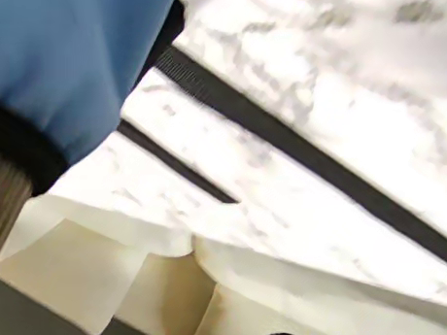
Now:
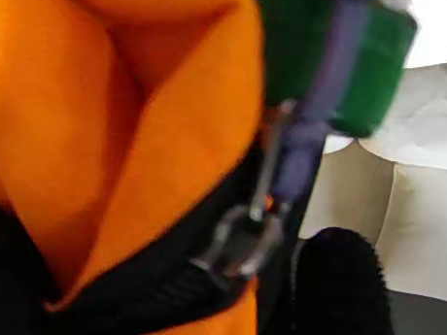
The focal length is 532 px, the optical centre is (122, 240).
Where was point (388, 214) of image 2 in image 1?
[201, 324]
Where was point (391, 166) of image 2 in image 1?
[214, 283]
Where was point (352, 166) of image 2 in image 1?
[186, 273]
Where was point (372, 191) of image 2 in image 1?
[195, 300]
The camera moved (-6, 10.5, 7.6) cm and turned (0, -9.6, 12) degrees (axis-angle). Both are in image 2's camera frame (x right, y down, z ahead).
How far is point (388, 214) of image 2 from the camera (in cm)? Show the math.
In image 1: (201, 324)
Lens distortion: small
Without the rotation = (201, 324) rotated by (0, 9.6, -12) degrees = (311, 299)
Disparity in y = 299 − 214 = 85 px
Pixels from centre = 299 − 240 = 59 px
Depth = (focal length × move down − pixels from centre × move ahead) / disparity = (532 × 10.5 − 59 × 7.6) / 85 = (5586 − 448.4) / 85 = 5137.6 / 85 = 60.4 cm
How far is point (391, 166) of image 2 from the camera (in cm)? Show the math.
In image 1: (214, 283)
Lens distortion: small
Without the rotation = (214, 283) rotated by (0, 9.6, -12) degrees = (316, 254)
Disparity in y = 254 − 166 = 88 px
Pixels from centre = 254 − 240 = 14 px
Depth = (focal length × move down − pixels from centre × move ahead) / disparity = (532 × 10.5 − 14 × 7.6) / 88 = (5586 − 106.4) / 88 = 5479.6 / 88 = 62.3 cm
